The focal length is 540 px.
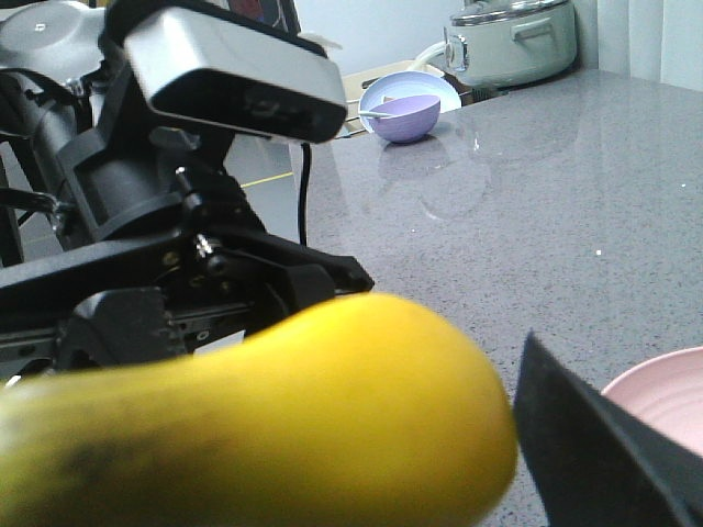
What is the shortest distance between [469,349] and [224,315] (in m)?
0.130

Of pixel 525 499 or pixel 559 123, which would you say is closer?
pixel 525 499

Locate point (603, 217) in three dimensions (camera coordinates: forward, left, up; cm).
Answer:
(53.2, -25.0, 3.2)

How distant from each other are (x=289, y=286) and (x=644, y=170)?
0.549 meters

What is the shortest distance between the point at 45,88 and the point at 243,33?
3.90 inches

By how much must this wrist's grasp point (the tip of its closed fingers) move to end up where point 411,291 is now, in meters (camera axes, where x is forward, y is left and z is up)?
(0.382, -0.055, -0.006)

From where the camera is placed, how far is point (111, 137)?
178 millimetres

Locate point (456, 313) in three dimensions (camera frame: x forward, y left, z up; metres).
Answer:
(0.454, -0.091, -0.053)

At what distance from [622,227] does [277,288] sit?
42.8cm

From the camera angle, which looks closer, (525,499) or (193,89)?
(193,89)

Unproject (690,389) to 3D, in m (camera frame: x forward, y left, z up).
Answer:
(0.321, -0.202, -0.082)

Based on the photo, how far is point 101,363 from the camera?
0.142m

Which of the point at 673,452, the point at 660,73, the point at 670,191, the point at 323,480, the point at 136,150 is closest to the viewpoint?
the point at 323,480

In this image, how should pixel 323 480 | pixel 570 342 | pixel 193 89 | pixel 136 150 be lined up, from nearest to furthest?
pixel 323 480
pixel 193 89
pixel 136 150
pixel 570 342

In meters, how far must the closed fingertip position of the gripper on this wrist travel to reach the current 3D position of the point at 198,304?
0.087

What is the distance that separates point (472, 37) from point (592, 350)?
2.767 feet

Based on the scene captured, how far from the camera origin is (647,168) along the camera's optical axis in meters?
0.603

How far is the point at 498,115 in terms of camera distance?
0.893 m

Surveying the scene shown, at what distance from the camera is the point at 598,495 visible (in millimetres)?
81

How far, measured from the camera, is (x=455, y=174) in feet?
2.371

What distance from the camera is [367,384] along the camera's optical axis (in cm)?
6.0

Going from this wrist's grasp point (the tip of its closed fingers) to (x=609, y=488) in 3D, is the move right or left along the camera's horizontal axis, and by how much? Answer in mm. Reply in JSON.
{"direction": "right", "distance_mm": 34}

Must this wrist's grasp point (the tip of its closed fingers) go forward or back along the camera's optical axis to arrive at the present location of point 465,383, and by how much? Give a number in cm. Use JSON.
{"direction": "back", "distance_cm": 4.9}

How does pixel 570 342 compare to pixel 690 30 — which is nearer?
pixel 570 342

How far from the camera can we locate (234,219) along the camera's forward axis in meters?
0.178

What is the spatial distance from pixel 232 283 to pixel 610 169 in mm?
562

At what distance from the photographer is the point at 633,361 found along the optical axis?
36.4 centimetres
